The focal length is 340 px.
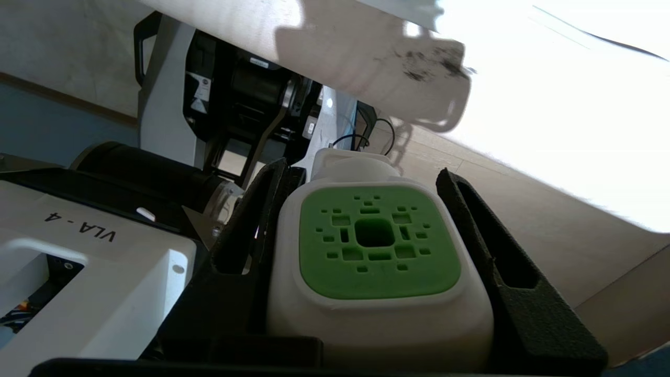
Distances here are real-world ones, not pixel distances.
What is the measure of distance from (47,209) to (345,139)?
0.693 m

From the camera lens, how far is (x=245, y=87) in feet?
2.894

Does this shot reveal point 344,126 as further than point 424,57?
Yes

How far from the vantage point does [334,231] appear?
80 mm

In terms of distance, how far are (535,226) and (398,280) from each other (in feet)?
5.021

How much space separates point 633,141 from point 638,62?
4.8cm

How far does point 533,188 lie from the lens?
1.254 metres

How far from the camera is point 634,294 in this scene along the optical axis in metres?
1.425

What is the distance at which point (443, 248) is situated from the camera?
0.077m

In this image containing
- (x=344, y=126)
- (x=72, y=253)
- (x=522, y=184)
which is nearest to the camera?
(x=72, y=253)

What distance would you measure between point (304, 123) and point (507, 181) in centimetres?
81.5

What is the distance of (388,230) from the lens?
8.1cm

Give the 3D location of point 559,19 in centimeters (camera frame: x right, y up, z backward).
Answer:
(11.6, 8.8, -17.3)

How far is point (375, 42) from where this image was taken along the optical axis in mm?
226

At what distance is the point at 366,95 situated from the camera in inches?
10.06

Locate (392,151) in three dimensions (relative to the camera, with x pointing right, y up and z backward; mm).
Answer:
(205, 140, -1241)

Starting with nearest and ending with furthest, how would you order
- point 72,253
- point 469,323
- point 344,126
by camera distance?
point 469,323, point 72,253, point 344,126

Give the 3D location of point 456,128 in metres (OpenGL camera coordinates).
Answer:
(0.091, 0.046, -0.254)

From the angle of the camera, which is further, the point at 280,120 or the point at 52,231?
the point at 280,120

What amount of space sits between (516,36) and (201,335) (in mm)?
213

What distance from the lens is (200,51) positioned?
0.775m

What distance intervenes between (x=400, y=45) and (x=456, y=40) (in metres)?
0.035

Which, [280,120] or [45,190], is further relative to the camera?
[280,120]
